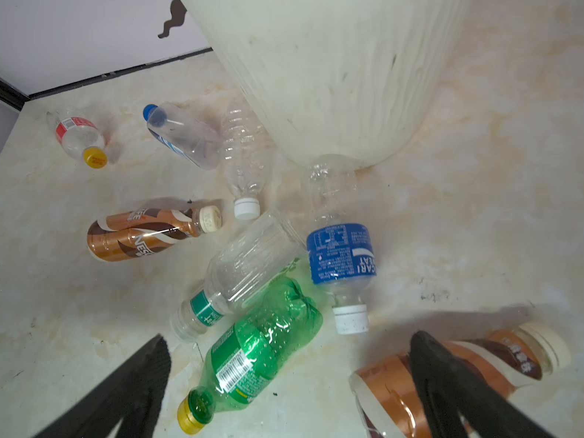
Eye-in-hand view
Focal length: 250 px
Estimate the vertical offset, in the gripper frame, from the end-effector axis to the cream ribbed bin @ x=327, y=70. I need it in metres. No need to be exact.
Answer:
Up by 0.09 m
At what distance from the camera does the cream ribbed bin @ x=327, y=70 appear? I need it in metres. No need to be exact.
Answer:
0.17 m
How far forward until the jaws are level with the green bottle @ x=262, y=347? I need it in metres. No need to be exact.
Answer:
0.09 m
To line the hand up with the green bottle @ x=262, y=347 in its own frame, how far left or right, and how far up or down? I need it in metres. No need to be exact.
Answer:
Left by 0.03 m, down by 0.12 m
